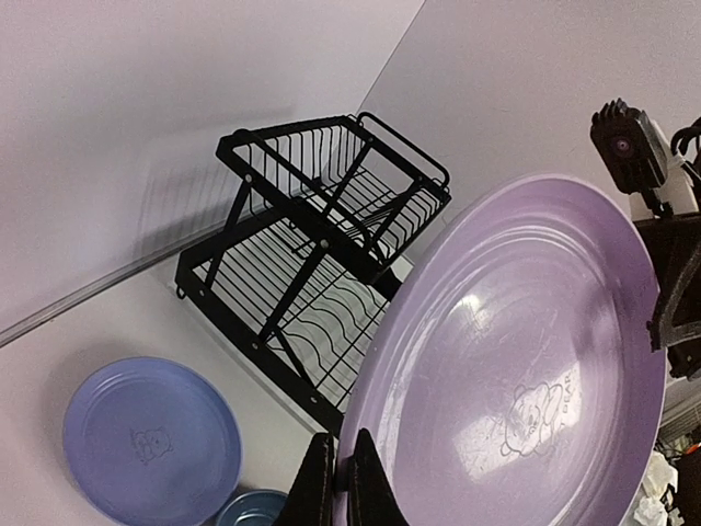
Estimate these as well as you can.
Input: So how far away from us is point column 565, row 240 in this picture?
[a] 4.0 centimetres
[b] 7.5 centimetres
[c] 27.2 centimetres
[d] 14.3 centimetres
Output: [d]
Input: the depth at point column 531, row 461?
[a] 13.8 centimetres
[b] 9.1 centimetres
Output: [a]
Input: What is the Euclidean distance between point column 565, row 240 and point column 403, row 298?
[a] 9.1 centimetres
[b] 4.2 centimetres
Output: [a]
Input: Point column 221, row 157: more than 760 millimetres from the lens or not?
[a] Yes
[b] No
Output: [b]
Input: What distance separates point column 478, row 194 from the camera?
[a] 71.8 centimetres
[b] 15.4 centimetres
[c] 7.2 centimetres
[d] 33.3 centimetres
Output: [a]
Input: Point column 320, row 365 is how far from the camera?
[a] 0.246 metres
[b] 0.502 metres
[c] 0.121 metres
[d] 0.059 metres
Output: [b]
